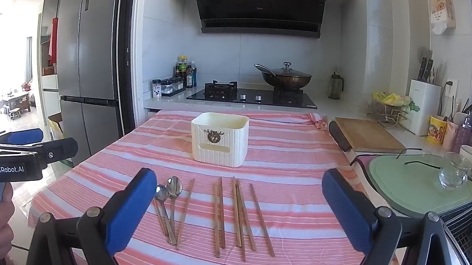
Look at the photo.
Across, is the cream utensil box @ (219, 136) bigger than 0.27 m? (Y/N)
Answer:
N.
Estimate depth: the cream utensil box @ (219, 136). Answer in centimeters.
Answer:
That's 56.0 cm.
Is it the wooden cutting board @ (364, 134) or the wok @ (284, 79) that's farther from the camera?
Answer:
The wok is further away.
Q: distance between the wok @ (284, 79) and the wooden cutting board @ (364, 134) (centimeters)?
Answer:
About 58.5 cm, straight-line.
